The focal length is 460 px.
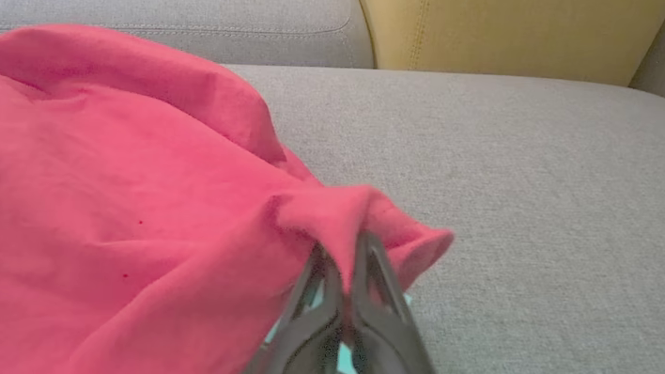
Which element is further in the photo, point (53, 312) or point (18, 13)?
point (18, 13)

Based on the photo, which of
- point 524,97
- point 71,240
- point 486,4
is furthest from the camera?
point 486,4

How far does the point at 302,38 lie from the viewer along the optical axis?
0.57m

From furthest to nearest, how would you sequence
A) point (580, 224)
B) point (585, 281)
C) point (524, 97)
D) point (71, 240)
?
point (524, 97) → point (580, 224) → point (585, 281) → point (71, 240)

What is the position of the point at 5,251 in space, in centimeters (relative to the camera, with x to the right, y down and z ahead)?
(-12.3, 2.4, 17.3)

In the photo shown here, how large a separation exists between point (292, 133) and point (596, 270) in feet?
0.65

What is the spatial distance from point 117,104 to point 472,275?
20.4 cm

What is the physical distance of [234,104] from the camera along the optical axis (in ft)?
0.82

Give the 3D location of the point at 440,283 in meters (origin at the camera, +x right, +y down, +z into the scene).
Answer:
(0.053, 0.048, 0.225)

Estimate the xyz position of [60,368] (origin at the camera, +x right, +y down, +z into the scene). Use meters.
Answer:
(-0.095, 0.064, 0.159)

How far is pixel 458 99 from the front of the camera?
37.8cm

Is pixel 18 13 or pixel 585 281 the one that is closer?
pixel 585 281

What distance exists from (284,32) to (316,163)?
1.072ft

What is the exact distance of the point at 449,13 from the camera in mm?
500

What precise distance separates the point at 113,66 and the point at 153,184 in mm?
82

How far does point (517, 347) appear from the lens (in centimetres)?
20.4

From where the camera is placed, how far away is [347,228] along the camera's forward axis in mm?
96

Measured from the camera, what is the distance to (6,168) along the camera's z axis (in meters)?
0.18

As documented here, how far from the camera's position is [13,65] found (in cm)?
24.7

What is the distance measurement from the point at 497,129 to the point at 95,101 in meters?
0.27

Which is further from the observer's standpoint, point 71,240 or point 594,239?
point 594,239

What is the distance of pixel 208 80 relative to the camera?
25.0 cm

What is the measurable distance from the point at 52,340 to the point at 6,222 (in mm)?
48
